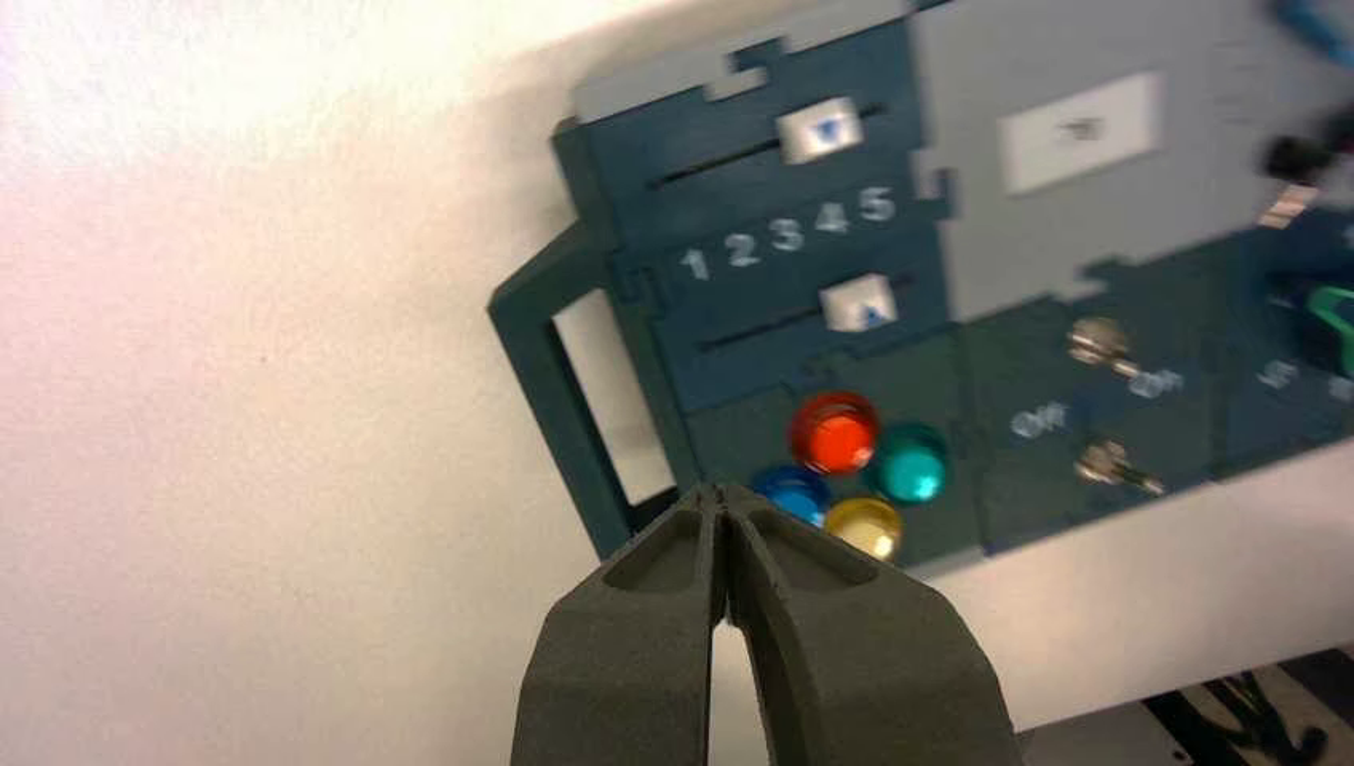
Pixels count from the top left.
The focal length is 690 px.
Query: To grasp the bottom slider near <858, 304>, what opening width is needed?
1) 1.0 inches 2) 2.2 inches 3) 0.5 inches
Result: 1)
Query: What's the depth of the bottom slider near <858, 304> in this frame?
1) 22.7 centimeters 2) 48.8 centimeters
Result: 1)
